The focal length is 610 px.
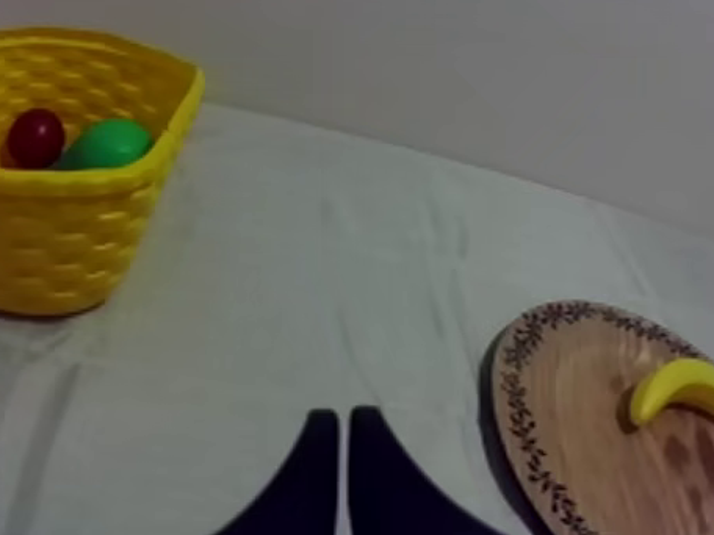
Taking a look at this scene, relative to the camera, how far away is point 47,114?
41.7cm

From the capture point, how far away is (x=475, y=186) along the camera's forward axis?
623mm

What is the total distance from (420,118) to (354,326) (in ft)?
1.063

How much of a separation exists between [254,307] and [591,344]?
0.847 feet

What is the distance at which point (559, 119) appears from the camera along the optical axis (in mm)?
659

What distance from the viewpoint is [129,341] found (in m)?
0.347

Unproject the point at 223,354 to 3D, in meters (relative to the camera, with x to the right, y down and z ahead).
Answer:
(-0.081, 0.053, 0.358)

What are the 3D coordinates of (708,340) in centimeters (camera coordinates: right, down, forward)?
(34.3, 7.0, 51.6)

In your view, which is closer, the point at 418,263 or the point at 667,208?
the point at 418,263

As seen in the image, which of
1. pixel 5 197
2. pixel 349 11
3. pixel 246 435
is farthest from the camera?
pixel 349 11

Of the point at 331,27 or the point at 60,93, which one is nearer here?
the point at 60,93

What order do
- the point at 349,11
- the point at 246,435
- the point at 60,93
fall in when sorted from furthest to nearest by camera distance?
1. the point at 349,11
2. the point at 60,93
3. the point at 246,435

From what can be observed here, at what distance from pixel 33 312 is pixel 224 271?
142mm

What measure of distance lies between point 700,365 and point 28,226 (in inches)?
18.87

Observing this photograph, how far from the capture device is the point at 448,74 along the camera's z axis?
625 mm

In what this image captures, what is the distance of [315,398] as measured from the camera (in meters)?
0.349

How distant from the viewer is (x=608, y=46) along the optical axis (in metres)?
0.610

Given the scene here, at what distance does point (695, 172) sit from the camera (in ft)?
2.309

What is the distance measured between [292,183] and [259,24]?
0.614ft

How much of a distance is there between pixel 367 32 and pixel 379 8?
29 millimetres

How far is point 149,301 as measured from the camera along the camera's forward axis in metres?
0.378

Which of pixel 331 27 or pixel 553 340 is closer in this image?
pixel 553 340

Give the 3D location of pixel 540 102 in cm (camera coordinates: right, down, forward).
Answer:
(20.9, -18.6, 64.7)
